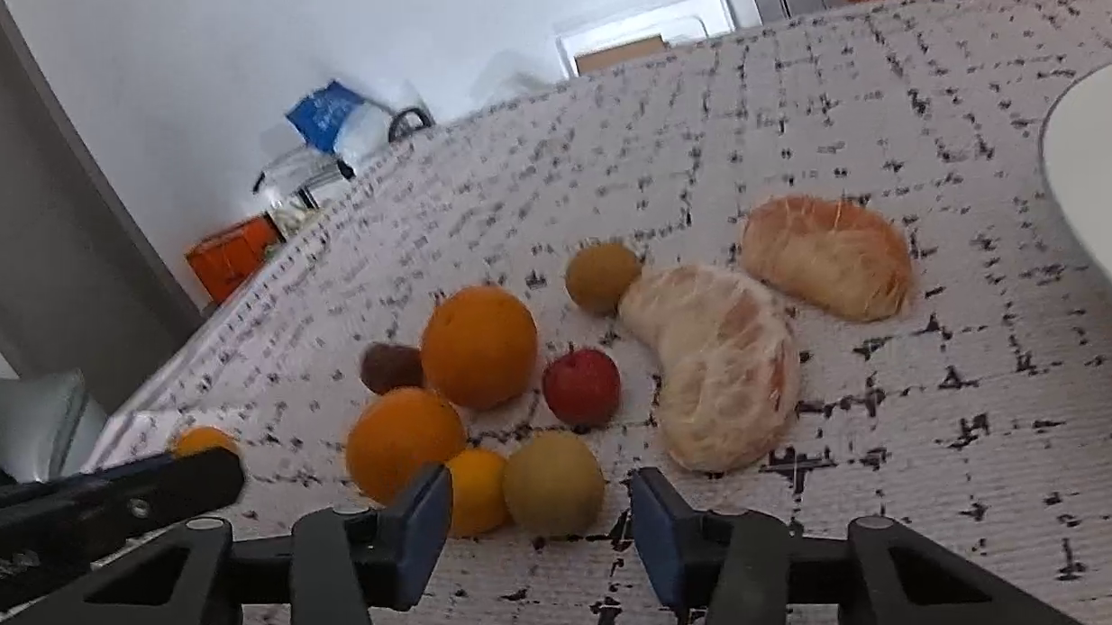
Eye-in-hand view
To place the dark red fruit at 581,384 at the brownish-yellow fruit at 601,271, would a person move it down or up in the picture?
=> up
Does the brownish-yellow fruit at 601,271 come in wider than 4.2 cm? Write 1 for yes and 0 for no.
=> 0
